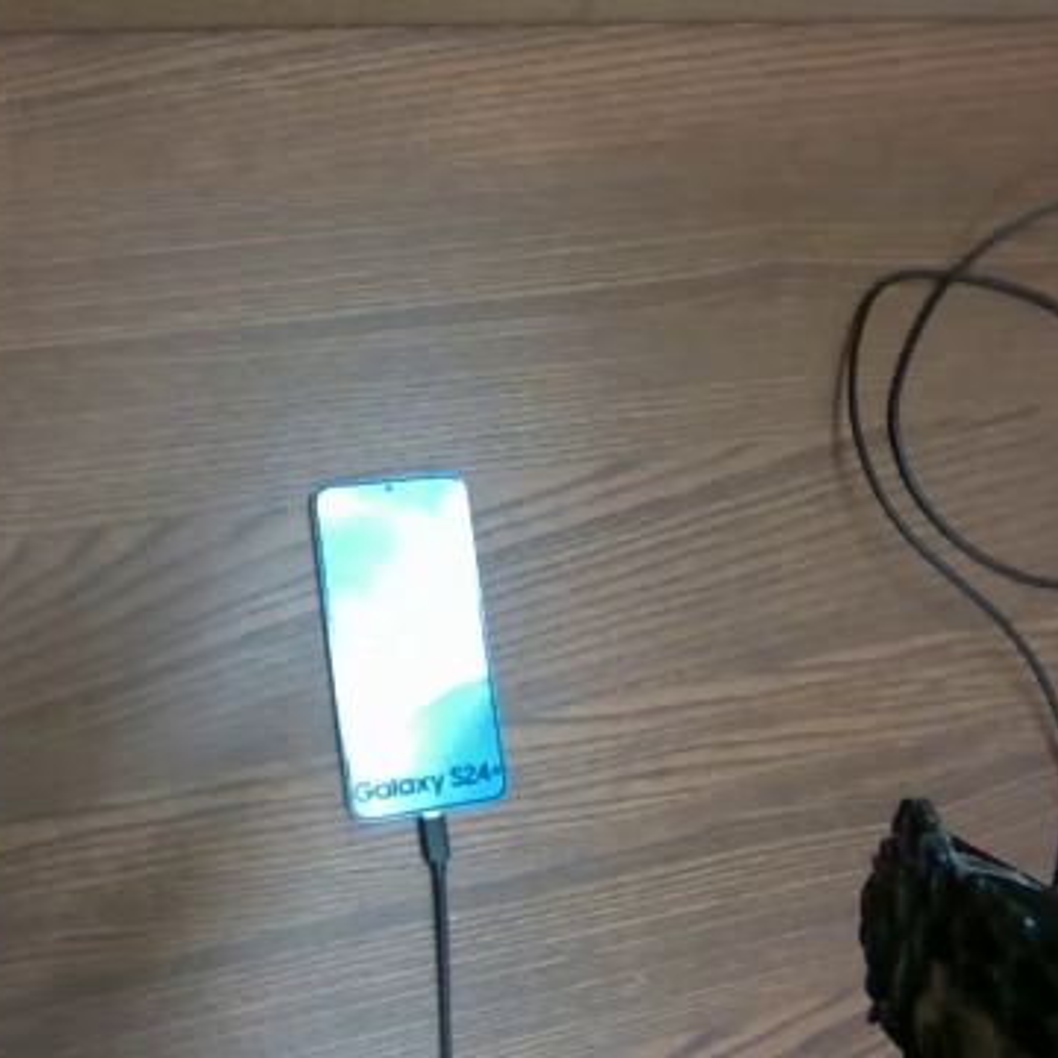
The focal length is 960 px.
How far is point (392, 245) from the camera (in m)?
0.50
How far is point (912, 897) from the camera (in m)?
0.09
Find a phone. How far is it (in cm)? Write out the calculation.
Position in the image: (401, 571)
Opposite edges: (384, 480), (430, 809)
Apparent size = sqrt((430 - 384)^2 + (809 - 480)^2) = 332 px
Physical size: about 15.6 cm
Depth = focal length * physical size / apparent size = 960 * 15.6 / 332 = 45.1 cm
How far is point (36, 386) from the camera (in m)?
0.45
